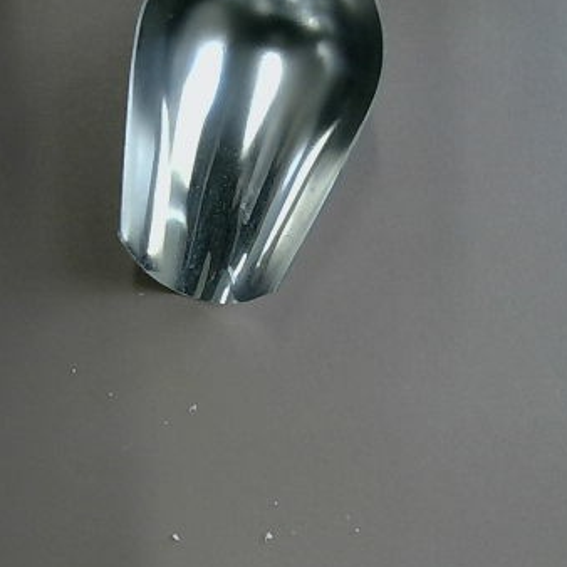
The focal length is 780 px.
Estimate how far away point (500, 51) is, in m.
0.341
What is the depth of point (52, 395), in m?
0.331
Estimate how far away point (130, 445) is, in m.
0.331
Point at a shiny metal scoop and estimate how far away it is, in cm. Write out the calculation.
Pixel: (257, 59)
Endpoints: (130, 103), (360, 128)
Size in pixels = sqrt((360 - 130)^2 + (128 - 103)^2) = 231 px
True size: about 9.3 cm
Distance from the camera = focal length * true size / size in pixels = 780 * 9.3 / 231 = 31.4 cm
